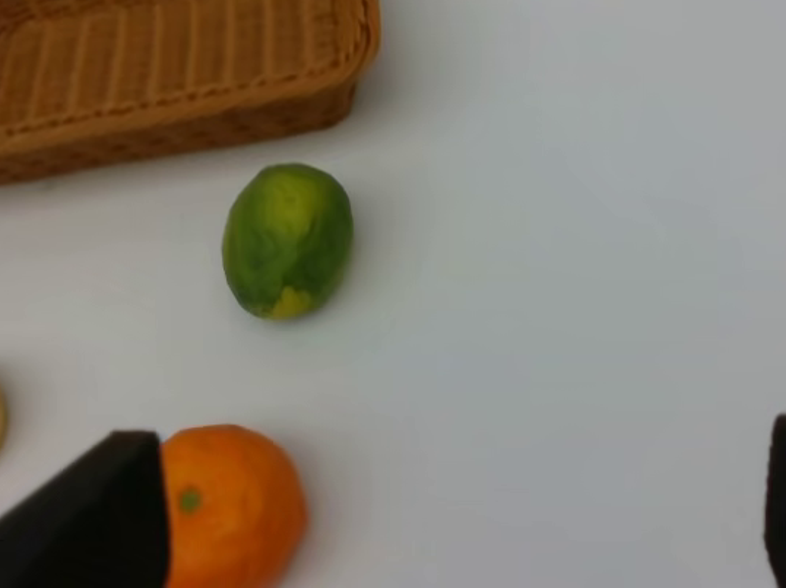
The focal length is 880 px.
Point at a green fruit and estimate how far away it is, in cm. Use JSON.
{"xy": [288, 241], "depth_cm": 41.8}
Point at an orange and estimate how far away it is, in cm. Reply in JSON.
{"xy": [233, 508], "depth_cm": 34.7}
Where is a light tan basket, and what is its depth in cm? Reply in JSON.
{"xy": [159, 50], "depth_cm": 58.2}
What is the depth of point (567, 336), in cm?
43.1
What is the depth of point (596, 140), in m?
0.500
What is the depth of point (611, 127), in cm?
50.4
